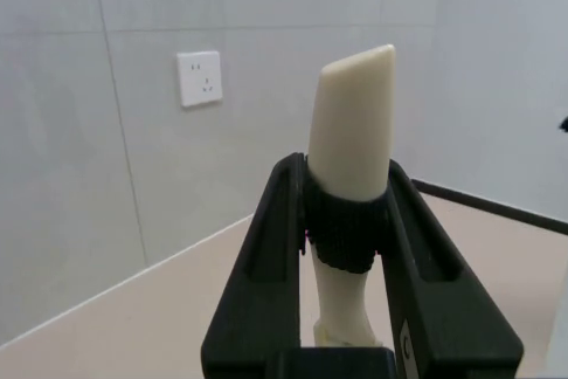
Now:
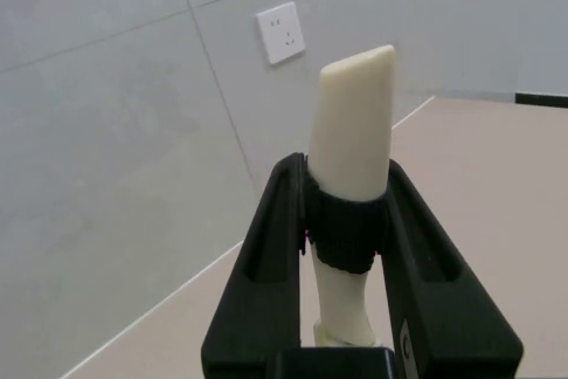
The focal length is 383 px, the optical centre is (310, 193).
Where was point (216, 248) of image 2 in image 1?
[81, 292]
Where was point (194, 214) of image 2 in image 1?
[61, 249]
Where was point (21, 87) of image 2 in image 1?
out of view
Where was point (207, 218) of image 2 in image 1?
[76, 255]
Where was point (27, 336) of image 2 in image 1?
out of view
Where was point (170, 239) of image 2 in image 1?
[21, 275]
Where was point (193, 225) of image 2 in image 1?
[56, 261]
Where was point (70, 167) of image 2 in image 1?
out of view
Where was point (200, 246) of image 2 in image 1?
[60, 287]
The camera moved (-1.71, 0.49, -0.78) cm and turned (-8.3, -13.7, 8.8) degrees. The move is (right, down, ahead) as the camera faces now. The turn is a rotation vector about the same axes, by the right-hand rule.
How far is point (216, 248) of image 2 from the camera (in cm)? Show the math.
In image 1: (81, 292)
Lens distortion: small
Corrected for the turn = (81, 292) rotated by (8.3, 13.7, -8.8) degrees = (207, 251)
Shift in x = 207 - 216 = -9 px, too small to triangulate
Estimated depth ≈ 69.1 cm
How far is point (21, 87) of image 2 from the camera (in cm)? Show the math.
In image 1: out of view, so can't triangulate
Estimated depth ≈ 44.4 cm
